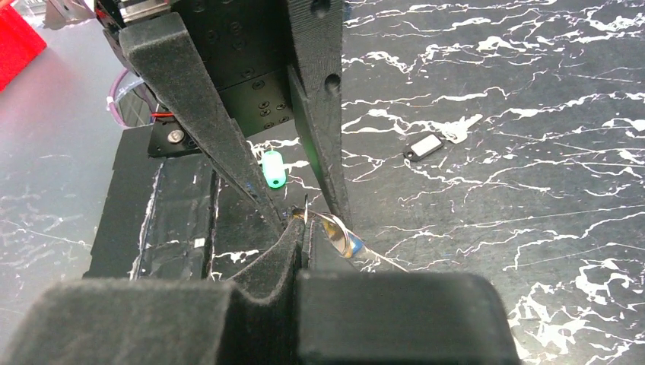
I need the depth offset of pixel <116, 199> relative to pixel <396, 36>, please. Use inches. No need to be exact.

-4 in.

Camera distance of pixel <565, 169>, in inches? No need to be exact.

13 in.

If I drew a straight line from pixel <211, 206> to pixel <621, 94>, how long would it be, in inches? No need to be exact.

18 in.

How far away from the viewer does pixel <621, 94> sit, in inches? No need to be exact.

14 in.

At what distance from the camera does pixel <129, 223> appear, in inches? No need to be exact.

13 in.

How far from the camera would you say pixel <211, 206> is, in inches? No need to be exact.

14 in.

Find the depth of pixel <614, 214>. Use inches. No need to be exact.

11 in.

